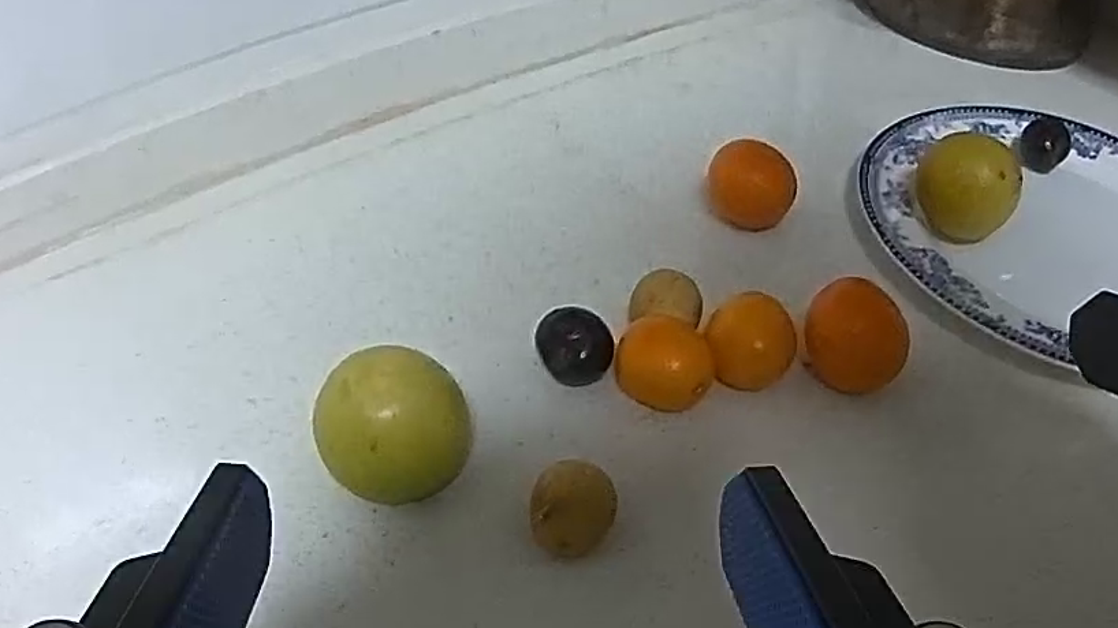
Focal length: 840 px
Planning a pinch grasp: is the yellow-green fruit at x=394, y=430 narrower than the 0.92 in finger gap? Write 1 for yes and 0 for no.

0

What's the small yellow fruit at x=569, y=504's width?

~1 in

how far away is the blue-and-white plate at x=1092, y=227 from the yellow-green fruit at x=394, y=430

~14 in

